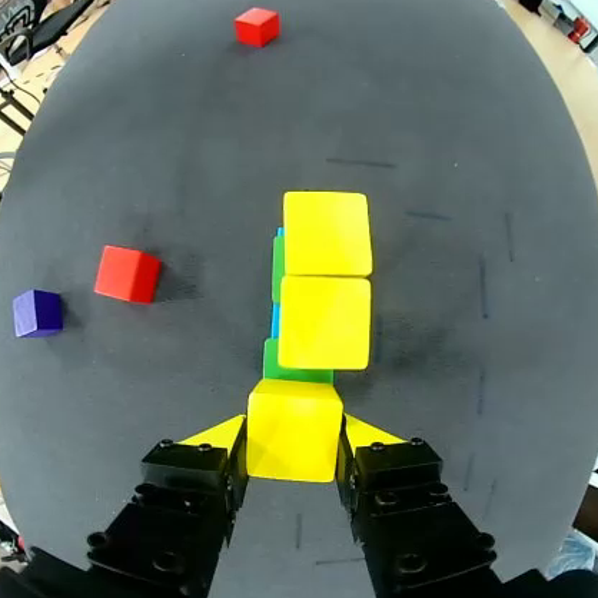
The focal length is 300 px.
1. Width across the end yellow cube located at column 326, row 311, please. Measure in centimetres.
2.9 cm
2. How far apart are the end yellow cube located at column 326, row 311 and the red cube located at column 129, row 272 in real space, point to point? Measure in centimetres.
12.5 cm
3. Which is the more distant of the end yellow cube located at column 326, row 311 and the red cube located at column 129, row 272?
the red cube
